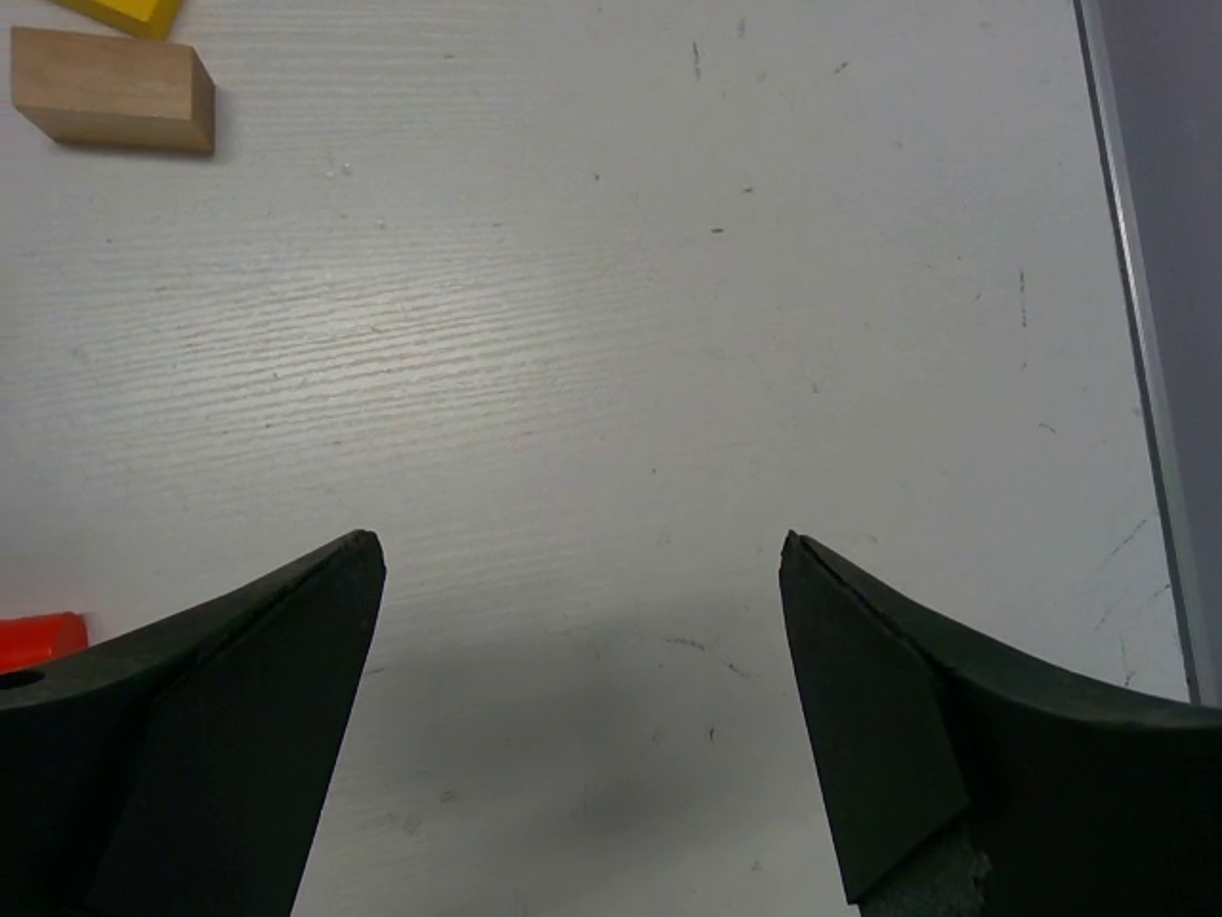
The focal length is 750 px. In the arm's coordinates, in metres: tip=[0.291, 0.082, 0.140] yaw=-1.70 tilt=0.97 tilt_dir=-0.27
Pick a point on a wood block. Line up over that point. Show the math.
Wood block: at (111, 90)
Going straight down, the gripper lands at: (525, 537)
Gap right in the image: about -0.132 m
Gap up in the image: about 0.136 m
Image right, in the arm's axes = (cos(yaw), sin(yaw)) = (cos(-1.70), sin(-1.70)) = (-0.129, -0.992)
Image up, in the arm's axes = (-sin(yaw), cos(yaw)) = (0.992, -0.129)
Move = gap right * image right + gap up * image up = -0.132 * (-0.129, -0.992) + 0.136 * (0.992, -0.129) = (0.152, 0.113) m
Target = tip + move = (0.291, 0.082) + (0.152, 0.113) = (0.443, 0.195) m
Length of the move = sqrt(0.152^2 + 0.113^2) = 0.189 m
Already lined up (within 0.02 m)? 0.189 >= 0.02, so no
